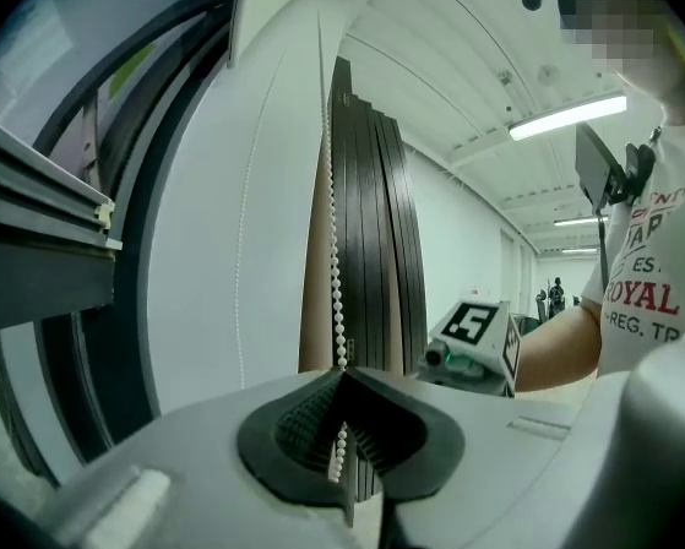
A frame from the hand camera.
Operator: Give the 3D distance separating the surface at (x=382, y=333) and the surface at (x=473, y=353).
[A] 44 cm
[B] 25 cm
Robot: A
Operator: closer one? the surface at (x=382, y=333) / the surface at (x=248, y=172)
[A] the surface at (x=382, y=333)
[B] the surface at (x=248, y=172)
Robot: B
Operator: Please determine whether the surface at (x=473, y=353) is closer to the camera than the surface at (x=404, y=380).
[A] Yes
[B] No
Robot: B
